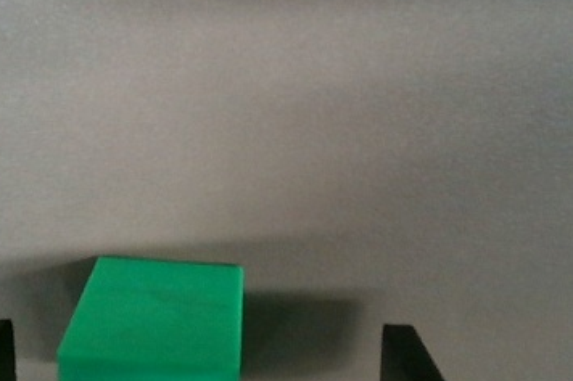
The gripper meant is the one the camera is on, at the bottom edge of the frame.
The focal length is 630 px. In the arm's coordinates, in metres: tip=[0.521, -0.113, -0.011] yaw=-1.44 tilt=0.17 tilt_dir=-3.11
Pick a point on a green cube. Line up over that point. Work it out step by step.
Green cube: at (153, 372)
Spot straight below the gripper: (199, 362)
Error right in the picture ≈ -0.004 m
Error up in the picture ≈ 0.029 m
Picture right, in the arm's axes = (cos(yaw), sin(yaw)) = (cos(-1.44), sin(-1.44)) = (0.130, -0.991)
Picture up, in the arm's axes = (-sin(yaw), cos(yaw)) = (0.991, 0.130)
Move = error right * picture right + error up * picture up = -0.004 * (0.130, -0.991) + 0.029 * (0.991, 0.130) = (0.028, 0.008) m
Target = tip + move = (0.521, -0.113) + (0.028, 0.008) = (0.549, -0.105) m
Length of the move = sqrt(0.028^2 + 0.008^2) = 0.029 m
Lined up before moving (within 0.02 m)? 0.029 >= 0.02, so no
